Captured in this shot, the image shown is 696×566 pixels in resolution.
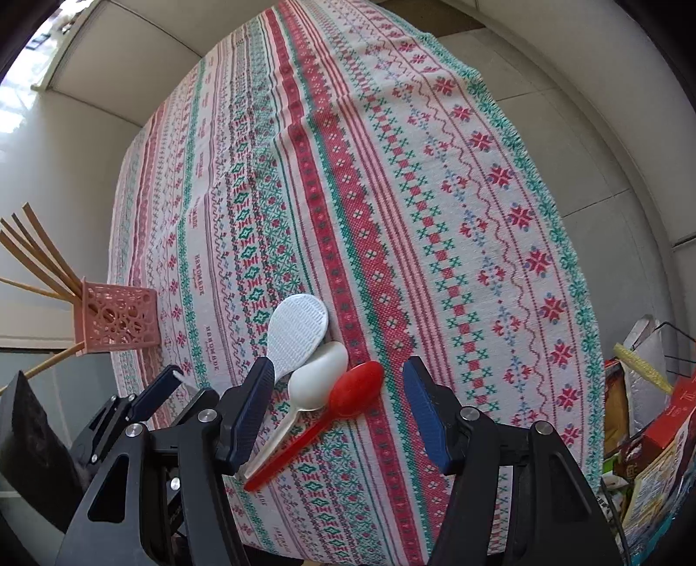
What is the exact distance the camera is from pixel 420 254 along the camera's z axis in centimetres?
15.6

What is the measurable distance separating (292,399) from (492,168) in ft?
0.67

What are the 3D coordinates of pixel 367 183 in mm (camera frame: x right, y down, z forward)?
(19, -76, 172)

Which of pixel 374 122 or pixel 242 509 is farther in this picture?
pixel 242 509

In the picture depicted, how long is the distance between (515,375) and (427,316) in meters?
0.07

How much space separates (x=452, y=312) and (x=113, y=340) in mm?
314

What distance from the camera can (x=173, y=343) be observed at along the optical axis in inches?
9.80

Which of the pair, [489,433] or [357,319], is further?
[357,319]

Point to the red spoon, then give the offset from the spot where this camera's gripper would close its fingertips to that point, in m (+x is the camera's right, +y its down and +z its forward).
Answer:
(357, 387), offset (0.010, 0.021, 0.029)

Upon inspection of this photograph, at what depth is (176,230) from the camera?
10.17 inches

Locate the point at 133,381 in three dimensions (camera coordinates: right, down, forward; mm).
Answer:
(-311, 131, 297)

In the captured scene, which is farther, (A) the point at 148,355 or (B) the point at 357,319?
(A) the point at 148,355

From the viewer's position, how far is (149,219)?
306 mm

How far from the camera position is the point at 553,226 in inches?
4.79

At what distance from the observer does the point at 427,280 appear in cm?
15.4

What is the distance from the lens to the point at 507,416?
127 millimetres

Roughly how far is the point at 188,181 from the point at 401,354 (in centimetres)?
30.8

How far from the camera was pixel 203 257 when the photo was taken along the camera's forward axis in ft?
0.77
